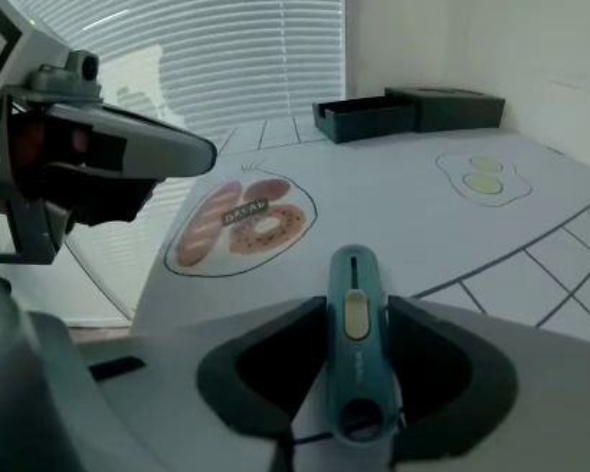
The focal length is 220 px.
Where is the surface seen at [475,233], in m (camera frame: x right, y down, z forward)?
(0.134, 0.004, 0.129)

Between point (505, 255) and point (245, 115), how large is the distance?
593mm

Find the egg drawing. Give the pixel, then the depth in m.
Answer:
(484, 179), 0.173 m

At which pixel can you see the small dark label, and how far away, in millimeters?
[243,213], 209 millimeters

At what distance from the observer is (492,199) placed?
0.489 ft

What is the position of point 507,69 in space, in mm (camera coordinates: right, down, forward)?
(416, -333, 220)

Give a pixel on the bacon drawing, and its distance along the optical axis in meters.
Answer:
(206,243), 0.186 meters

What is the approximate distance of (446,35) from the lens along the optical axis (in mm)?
330

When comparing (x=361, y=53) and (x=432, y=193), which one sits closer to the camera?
(x=432, y=193)

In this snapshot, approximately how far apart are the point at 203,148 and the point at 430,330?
0.153 meters

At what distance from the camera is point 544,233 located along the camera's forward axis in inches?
4.06

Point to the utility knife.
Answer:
(353, 266)

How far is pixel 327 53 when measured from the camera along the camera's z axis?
0.426 metres

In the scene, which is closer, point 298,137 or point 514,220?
point 514,220

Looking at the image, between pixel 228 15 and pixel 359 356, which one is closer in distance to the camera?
pixel 359 356

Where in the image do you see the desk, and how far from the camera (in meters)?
(400,205), 0.175 meters

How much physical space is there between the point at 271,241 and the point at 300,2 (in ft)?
1.858

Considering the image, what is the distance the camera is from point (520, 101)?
0.735 feet

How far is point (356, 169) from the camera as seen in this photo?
23.9 centimetres

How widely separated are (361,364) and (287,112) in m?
0.575

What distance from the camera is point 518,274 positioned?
9.4cm

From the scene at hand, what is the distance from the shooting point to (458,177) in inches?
7.31
